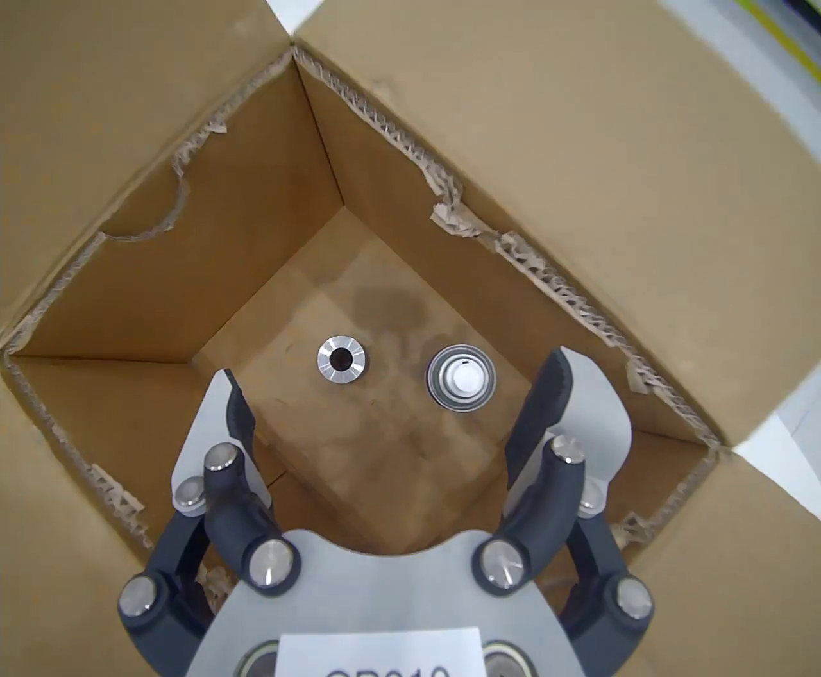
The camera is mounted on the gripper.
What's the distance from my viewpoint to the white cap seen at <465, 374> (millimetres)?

274 mm.

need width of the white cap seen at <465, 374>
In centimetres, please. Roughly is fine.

4 cm.

